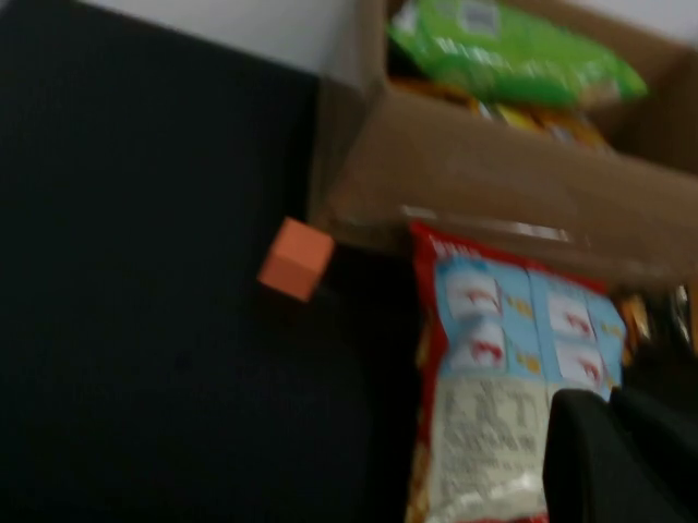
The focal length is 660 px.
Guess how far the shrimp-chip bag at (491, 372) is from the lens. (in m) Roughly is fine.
0.38 m
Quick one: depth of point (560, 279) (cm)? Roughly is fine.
44 cm
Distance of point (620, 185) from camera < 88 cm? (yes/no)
yes
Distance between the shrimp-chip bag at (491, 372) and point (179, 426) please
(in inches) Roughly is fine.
7 in
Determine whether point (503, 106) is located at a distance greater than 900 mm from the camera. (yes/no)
no
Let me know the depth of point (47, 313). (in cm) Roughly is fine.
40 cm
